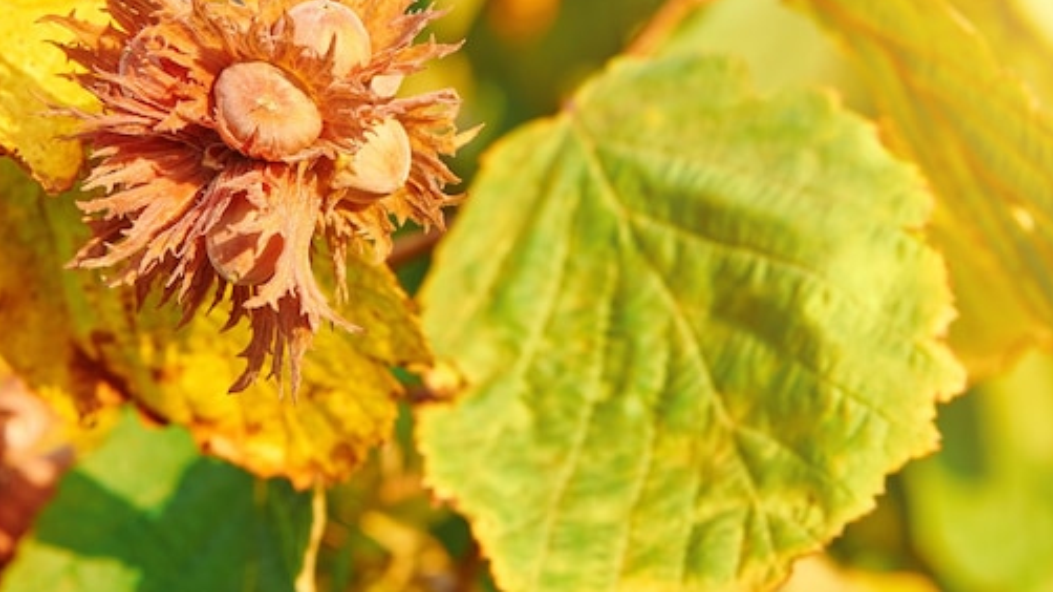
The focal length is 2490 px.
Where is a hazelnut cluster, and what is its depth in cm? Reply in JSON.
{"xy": [259, 135], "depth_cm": 34.5}
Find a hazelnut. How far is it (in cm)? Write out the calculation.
Location: (263, 112)
Opposite edges: (217, 78), (311, 143)
Size in pixels = sqrt((311 - 217)^2 + (143 - 78)^2) = 114 px
True size: about 1.6 cm
Depth = focal length * true size / size in pixels = 2490 * 1.6 / 114 = 34.9 cm
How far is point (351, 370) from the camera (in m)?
0.42
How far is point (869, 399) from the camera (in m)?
0.44
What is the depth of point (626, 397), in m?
0.45
